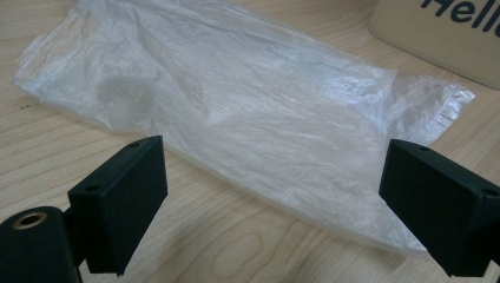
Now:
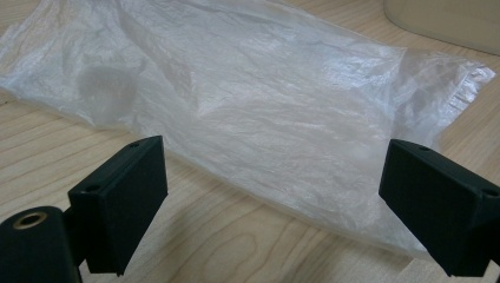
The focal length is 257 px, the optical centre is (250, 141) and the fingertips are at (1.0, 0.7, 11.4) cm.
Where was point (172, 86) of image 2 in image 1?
[185, 96]
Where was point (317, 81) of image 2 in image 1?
[317, 97]
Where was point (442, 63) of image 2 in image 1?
[429, 84]
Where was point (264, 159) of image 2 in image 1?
[270, 165]
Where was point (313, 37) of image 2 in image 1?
[313, 57]
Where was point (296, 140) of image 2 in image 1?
[299, 149]
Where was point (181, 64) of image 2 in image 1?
[193, 76]
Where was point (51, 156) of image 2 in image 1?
[70, 156]
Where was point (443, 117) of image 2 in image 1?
[431, 132]
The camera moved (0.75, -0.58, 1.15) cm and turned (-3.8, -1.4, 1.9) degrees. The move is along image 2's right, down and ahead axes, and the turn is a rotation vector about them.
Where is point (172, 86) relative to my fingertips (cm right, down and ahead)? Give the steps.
Same point in image 1: (185, 96)
Lens distortion: small
Without the rotation = (185, 96) rotated by (3.8, 1.4, -1.9) degrees = (189, 81)
Disparity in x = 189 - 172 = 17 px
Pixels from centre = 189 - 250 = -61 px
Depth = (focal length * move right - pixels from centre * move ahead) / disparity = (257 * 0.75 - (-61) * 1.15) / 17 = (192.75 - (-70.15)) / 17 = 262.9 / 17 = 15.5 cm
Right of the camera = (x - centre x) * depth / focal length = (172 - 250) * 15.5 / 257 = -4.7 cm
Down from the camera = (y - centre y) * depth / focal length = (86 - 141) * 15.5 / 257 = -3.3 cm
Offset = (right, down, depth) - fingertips = (-4.7, -3.3, 15.5) - (1.0, 0.7, 11.4) = (-5.7, -4.0, 4.1) cm
Between the fingers? no
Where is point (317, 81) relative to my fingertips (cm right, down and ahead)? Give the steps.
Same point in image 1: (317, 97)
Lens distortion: small
Without the rotation = (317, 97) rotated by (3.8, 1.4, -1.9) degrees = (323, 77)
Disparity in x = 323 - 317 = 6 px, too small to triangulate
Depth ~ 16.6 cm
Right of the camera = (x - centre x) * depth / focal length = (317 - 250) * 16.6 / 257 = 4.3 cm
Down from the camera = (y - centre y) * depth / focal length = (81 - 141) * 16.6 / 257 = -3.9 cm
Offset = (right, down, depth) - fingertips = (4.3, -3.9, 16.6) - (1.0, 0.7, 11.4) = (3.3, -4.6, 5.2) cm
Between the fingers? no
